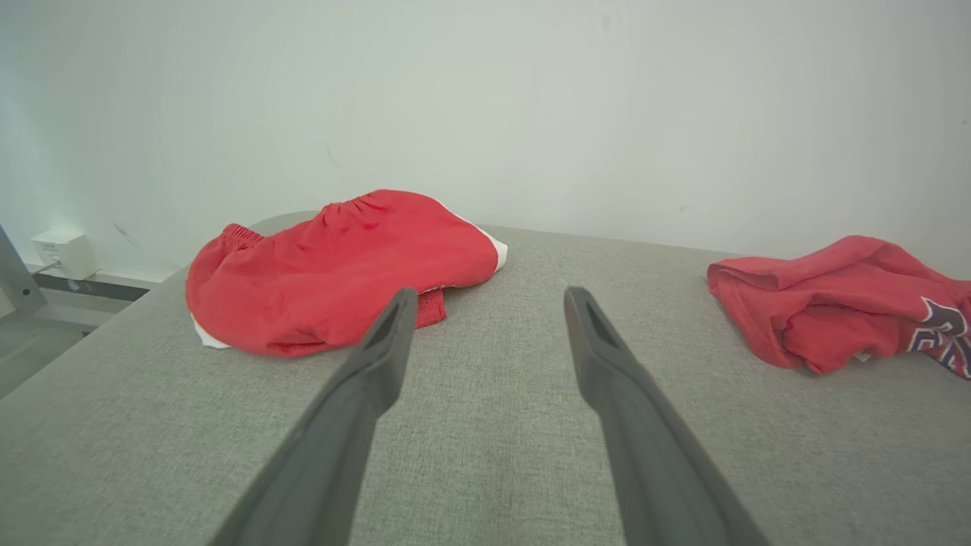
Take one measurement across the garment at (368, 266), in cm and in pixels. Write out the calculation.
Physical size ≈ 23.9 cm
Edges: (189, 308), (493, 237)
Size in the image = sqrt((493 - 189)^2 + (308 - 237)^2) = 312 px
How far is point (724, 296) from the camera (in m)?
0.32
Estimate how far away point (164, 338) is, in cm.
25.7
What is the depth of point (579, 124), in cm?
54.8
